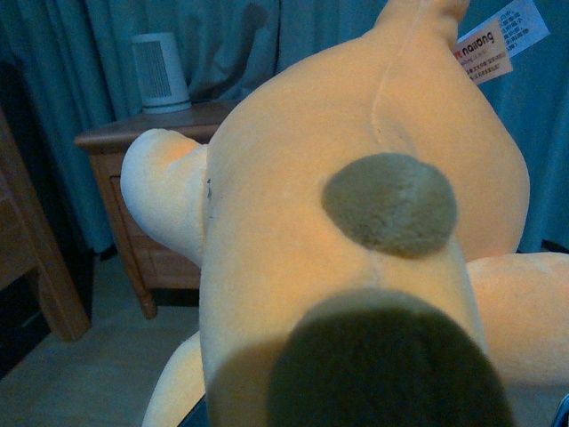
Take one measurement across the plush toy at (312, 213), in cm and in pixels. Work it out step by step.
Real span ≈ 14.8 cm
Endpoints: (133, 215), (526, 212)
Span in pixels = sqrt((526 - 133)^2 + (215 - 212)^2) = 393 px
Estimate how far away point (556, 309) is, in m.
0.091
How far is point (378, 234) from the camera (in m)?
0.064
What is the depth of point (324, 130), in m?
0.081
